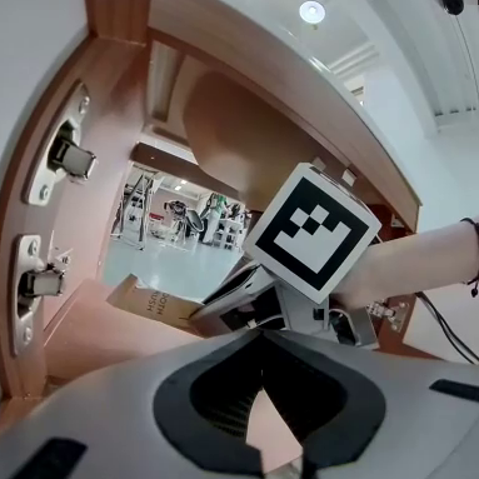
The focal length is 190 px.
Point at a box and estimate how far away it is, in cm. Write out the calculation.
Location: (315, 228)
Opposite edges: (279, 278), (344, 189)
Apparent size = √((344 − 279)² + (278 − 189)²) = 110 px
Physical size ≈ 6.7 cm
Distance from the camera = focal length × physical size / apparent size = 190 × 6.7 / 110 = 11.6 cm
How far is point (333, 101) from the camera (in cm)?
17.0
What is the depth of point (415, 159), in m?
2.037
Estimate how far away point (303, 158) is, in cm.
26.1
